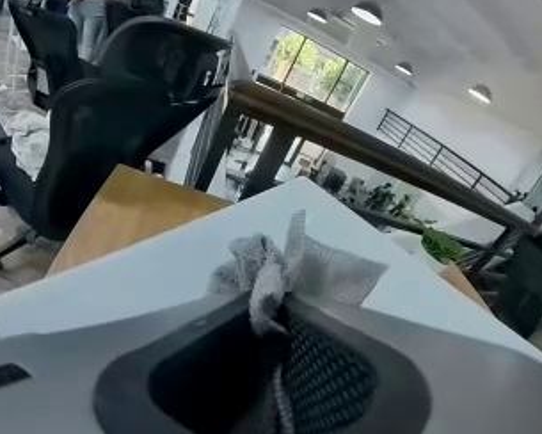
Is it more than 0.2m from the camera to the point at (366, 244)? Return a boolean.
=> True
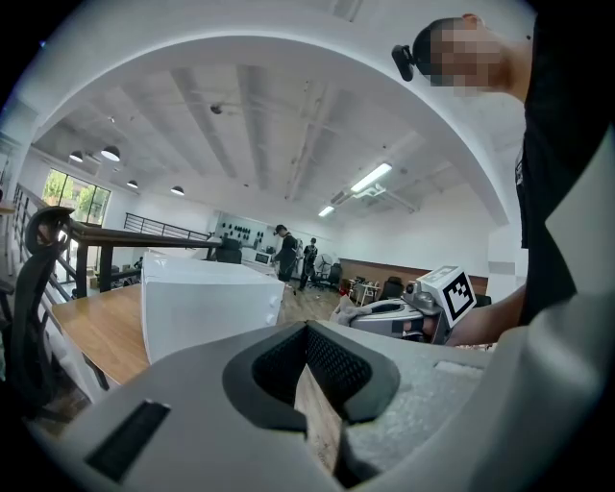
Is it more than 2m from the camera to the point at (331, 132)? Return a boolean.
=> True
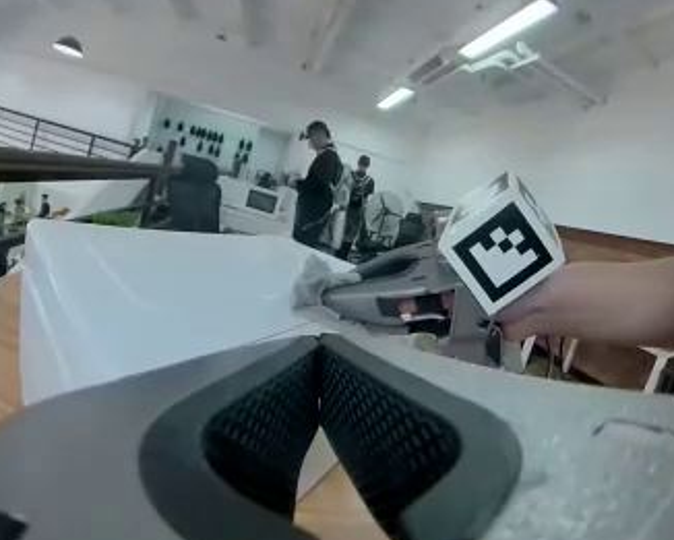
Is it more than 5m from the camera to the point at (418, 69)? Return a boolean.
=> False
